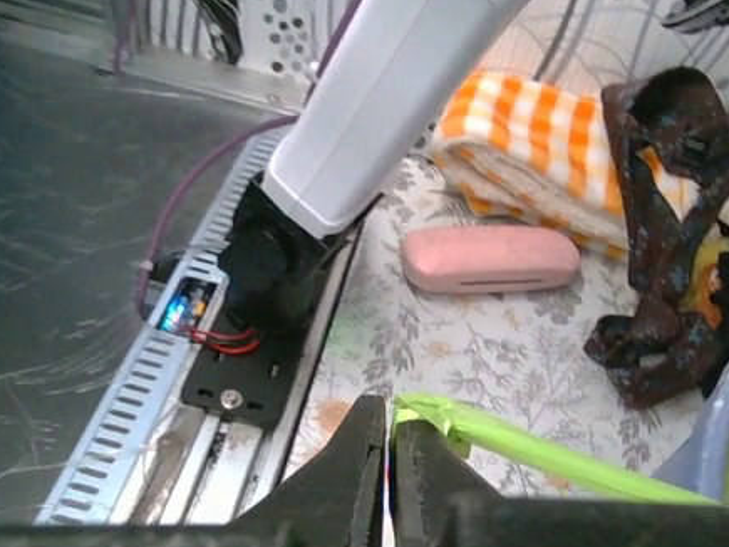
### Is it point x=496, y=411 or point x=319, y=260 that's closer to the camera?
point x=319, y=260

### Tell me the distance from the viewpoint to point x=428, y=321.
~55.5 cm

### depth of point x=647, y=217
~58.0 cm

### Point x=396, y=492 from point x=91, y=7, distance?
~82.7 cm

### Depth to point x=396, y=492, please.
~8.7 cm

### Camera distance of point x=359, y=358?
~52.0 cm

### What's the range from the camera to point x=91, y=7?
~77.4 cm

